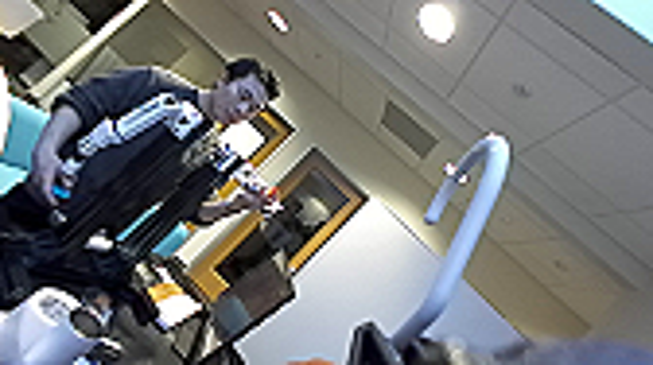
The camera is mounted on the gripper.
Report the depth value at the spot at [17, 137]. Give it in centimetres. around 182.9 centimetres
